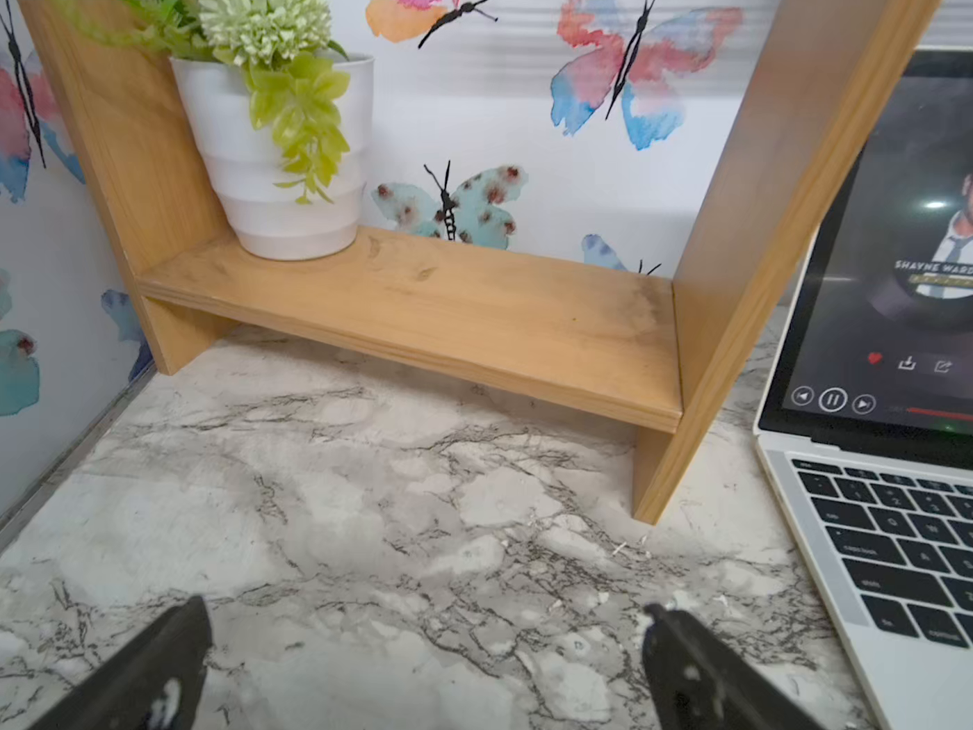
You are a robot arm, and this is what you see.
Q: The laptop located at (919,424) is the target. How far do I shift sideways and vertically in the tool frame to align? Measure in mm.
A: 287mm to the right and 62mm down
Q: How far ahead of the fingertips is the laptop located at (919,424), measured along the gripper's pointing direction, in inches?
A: 6.4in
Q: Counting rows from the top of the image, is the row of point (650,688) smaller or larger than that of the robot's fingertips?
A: larger
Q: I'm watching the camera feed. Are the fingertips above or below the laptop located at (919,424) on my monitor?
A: below
